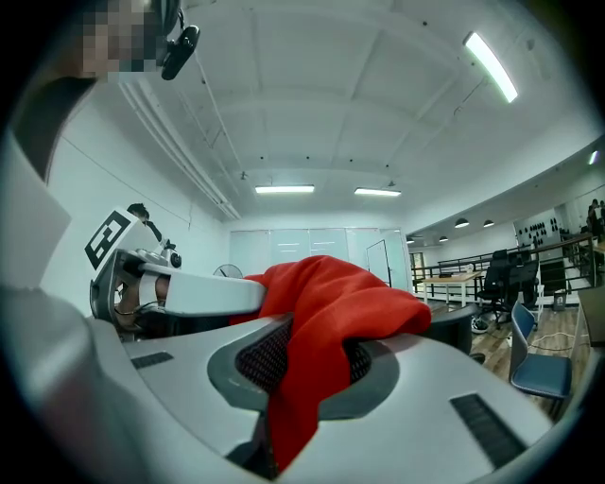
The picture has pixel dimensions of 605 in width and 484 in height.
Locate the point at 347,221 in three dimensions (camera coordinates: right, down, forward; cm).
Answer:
(131.8, -57.3, 415.6)

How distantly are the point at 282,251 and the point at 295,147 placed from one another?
2.535 meters

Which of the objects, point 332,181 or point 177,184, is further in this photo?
point 332,181

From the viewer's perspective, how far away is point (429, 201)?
3.256m

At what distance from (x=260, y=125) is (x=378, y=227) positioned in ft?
13.662

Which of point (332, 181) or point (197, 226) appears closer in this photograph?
point (197, 226)

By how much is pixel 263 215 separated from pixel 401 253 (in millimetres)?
4526

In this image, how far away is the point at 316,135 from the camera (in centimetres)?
250.6

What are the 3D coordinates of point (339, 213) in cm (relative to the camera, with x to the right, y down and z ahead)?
(110.0, -83.5, 419.8)

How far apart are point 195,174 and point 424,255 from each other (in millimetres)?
6874

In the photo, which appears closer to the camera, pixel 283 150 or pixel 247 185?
pixel 283 150

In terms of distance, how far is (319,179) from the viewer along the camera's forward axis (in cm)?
362.7

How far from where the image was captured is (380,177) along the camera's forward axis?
3.540 m

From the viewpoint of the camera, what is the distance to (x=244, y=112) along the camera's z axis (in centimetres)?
187.5

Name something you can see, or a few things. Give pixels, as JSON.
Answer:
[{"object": "cloth", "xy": [321, 331]}]

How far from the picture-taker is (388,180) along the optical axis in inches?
142.97

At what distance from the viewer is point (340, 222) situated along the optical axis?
412.4 cm

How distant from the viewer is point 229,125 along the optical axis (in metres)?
2.047
